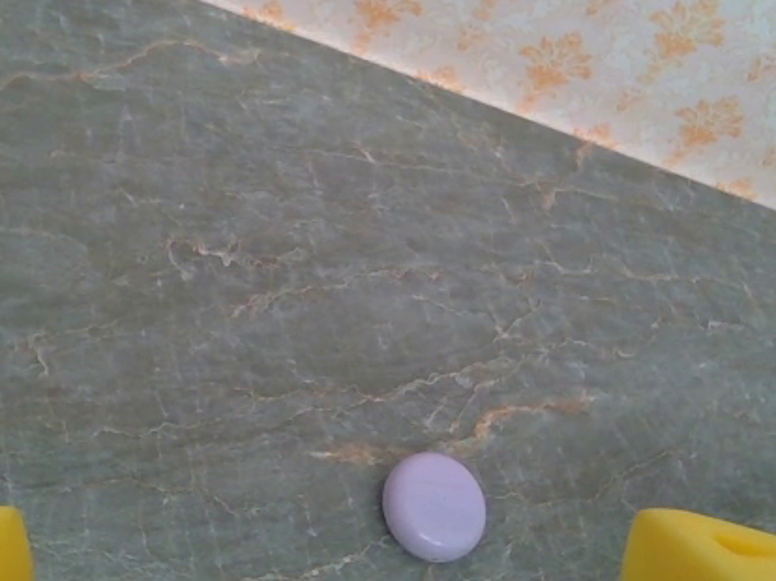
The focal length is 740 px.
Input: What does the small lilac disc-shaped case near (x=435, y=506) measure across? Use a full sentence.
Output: Side to side, the width of the small lilac disc-shaped case near (x=435, y=506) is about 0.049 m.
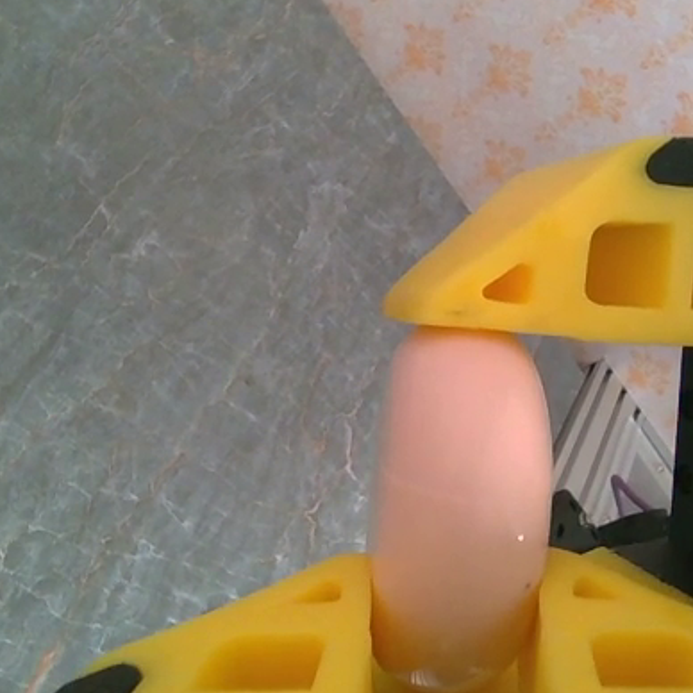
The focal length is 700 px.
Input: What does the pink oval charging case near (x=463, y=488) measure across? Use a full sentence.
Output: Side to side, the width of the pink oval charging case near (x=463, y=488) is about 0.020 m.
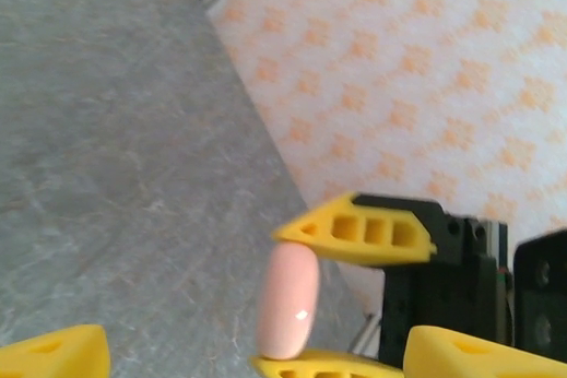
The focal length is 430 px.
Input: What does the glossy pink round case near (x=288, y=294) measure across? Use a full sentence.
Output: Side to side, the width of the glossy pink round case near (x=288, y=294) is about 0.022 m.
